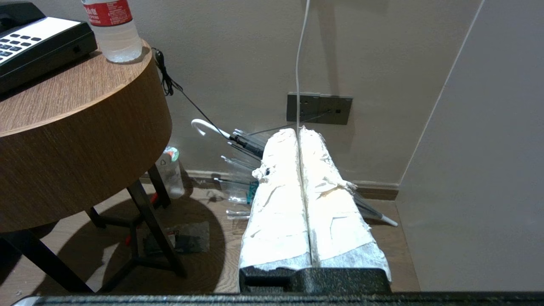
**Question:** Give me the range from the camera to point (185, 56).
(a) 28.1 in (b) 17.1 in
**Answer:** a

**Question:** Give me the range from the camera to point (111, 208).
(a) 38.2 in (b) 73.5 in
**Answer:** a

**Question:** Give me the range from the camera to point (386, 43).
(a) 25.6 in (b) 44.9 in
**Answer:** a

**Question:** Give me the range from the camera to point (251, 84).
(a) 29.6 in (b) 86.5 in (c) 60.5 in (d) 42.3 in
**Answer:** a

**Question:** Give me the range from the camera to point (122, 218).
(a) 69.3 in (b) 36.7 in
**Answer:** b

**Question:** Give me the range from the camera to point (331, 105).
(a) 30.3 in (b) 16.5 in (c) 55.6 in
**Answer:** a

